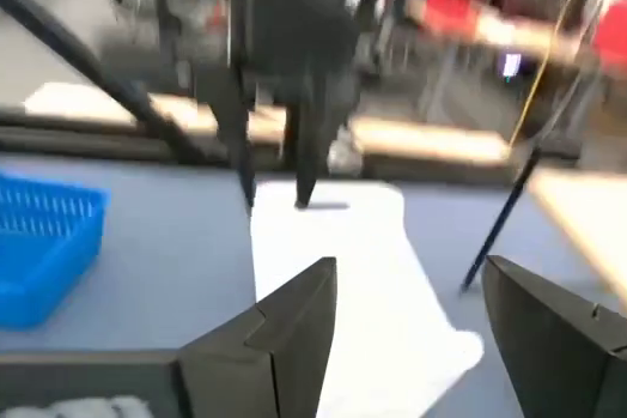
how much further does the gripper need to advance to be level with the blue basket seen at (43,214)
0.212 m.
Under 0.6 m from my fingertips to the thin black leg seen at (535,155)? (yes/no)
Yes.
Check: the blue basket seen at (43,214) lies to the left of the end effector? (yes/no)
Yes.
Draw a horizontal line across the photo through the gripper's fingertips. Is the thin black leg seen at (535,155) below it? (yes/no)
No.
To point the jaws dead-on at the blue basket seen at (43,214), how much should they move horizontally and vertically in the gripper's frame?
Left 0.294 m; down 0.070 m.
